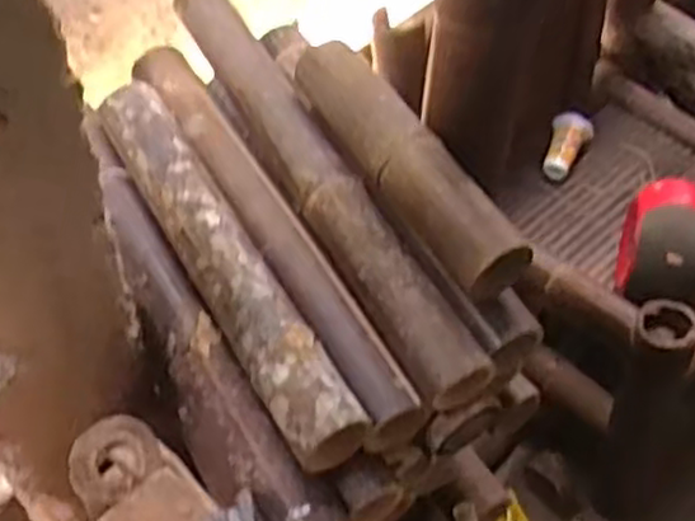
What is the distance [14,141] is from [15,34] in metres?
0.080

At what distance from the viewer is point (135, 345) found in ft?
2.830

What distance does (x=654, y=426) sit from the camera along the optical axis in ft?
4.038

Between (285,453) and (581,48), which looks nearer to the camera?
(285,453)

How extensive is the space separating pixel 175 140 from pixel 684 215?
2.323 ft

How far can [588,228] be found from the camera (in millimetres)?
1499

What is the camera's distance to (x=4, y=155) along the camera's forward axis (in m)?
0.601

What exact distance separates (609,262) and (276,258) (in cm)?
75.7

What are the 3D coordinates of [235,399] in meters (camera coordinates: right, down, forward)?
(-0.096, 0.120, 0.780)

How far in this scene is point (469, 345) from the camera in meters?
0.758

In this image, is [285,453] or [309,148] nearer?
[285,453]

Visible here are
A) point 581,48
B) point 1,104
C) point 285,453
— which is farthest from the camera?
point 581,48

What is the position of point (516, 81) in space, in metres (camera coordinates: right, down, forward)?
(0.285, -0.301, 1.518)

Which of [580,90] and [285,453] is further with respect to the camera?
[580,90]

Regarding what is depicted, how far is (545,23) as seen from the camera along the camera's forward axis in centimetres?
149.1

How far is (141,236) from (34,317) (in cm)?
17.3

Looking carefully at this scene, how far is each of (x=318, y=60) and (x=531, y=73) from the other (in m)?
0.702

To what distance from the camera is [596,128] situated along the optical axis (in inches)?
63.45

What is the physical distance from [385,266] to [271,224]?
5.25 inches

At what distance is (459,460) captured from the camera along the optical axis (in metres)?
1.103

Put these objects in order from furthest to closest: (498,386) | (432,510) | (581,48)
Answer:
(581,48), (432,510), (498,386)

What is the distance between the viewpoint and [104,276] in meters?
0.752

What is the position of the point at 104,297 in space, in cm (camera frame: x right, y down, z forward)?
(-20.6, 3.2, 77.1)
